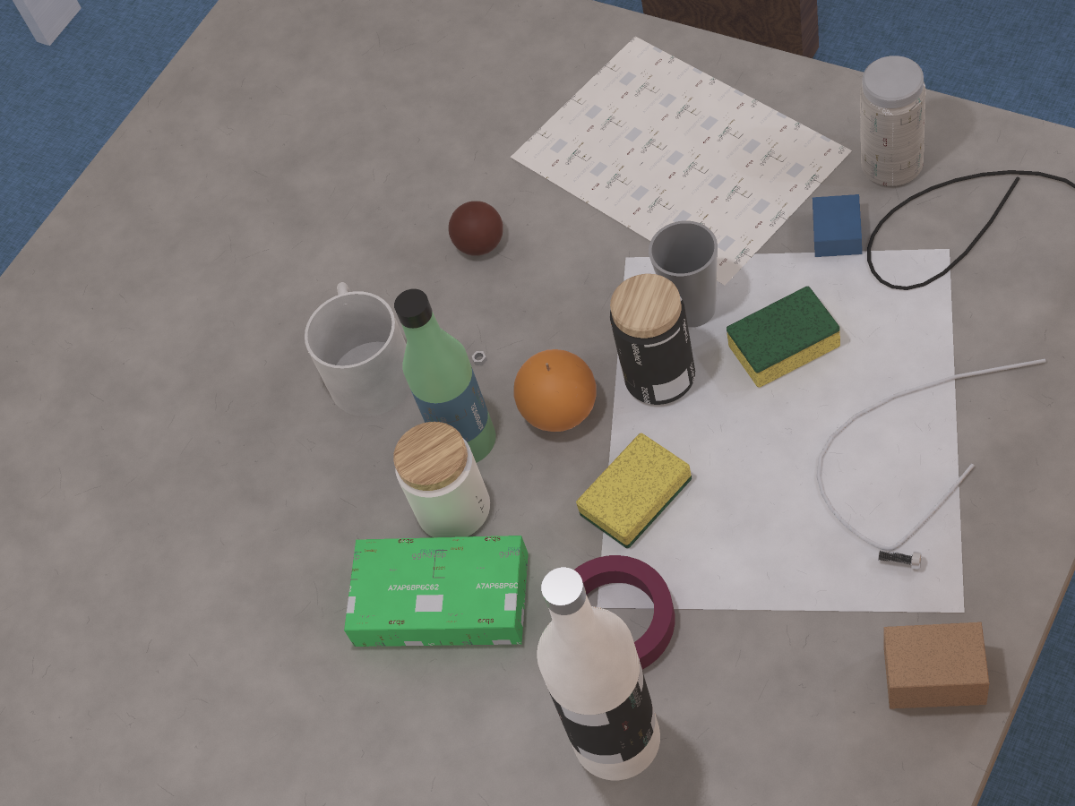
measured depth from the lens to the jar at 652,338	1.55 m
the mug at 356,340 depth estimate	1.73 m
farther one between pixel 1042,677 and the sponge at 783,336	Pixel 1042,677
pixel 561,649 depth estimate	1.27 m
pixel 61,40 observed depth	3.43 m
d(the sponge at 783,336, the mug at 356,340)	0.43 m
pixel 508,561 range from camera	1.54 m
